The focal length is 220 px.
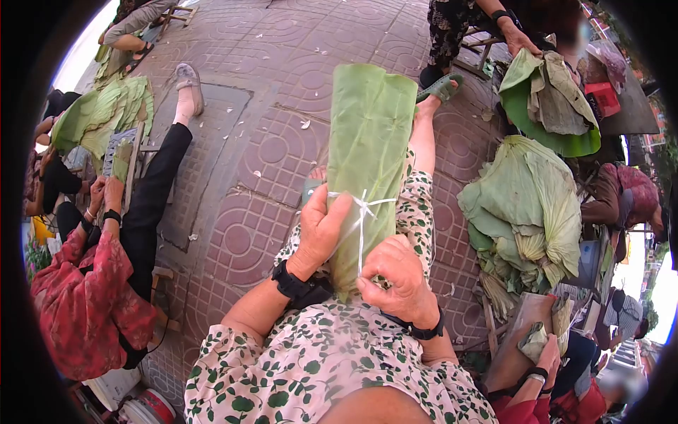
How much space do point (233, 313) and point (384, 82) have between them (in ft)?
1.371

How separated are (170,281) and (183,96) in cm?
67.4

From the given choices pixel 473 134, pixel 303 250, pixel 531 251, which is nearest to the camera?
pixel 303 250

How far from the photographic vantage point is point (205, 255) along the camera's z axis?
0.616 metres

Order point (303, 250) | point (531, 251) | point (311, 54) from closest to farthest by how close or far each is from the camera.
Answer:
point (303, 250), point (531, 251), point (311, 54)

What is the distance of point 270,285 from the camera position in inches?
11.61

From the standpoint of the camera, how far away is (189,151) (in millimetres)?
618

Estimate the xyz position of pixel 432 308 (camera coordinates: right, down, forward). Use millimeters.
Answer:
(105, 118, 267)

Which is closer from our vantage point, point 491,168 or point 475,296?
point 491,168

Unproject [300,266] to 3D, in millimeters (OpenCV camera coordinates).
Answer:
(-76, 62, 292)

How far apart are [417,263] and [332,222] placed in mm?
120

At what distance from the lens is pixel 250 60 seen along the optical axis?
25.37 inches

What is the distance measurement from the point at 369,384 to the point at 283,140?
2.283ft

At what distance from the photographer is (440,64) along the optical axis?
67.5 centimetres

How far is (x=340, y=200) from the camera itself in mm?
288

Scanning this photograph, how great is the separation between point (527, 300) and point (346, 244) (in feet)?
1.757

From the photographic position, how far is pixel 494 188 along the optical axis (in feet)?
2.207

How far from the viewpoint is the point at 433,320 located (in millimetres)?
272

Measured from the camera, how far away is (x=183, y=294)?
0.589 meters

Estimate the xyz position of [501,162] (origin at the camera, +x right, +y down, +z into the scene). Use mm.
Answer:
(563, -229, 678)

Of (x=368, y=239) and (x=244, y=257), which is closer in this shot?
(x=368, y=239)

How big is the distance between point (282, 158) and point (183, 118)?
0.417 m
